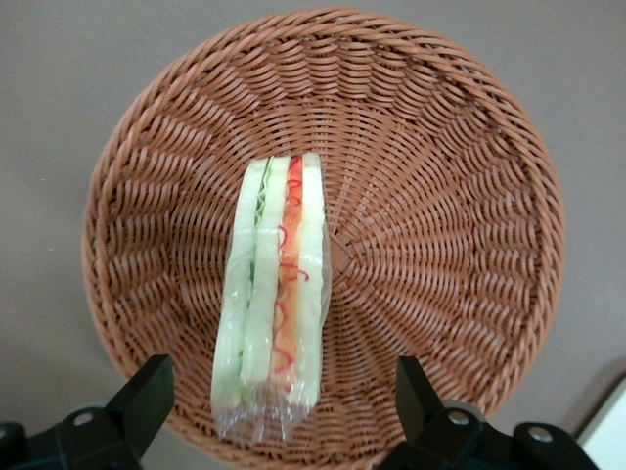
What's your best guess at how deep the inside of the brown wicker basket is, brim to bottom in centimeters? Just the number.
4.4
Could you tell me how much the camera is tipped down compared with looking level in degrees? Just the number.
82
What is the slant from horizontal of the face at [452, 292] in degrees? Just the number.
12
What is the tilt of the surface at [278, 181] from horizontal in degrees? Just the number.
41
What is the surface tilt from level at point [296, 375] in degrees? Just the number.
29
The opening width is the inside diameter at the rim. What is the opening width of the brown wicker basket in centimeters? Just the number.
27.1
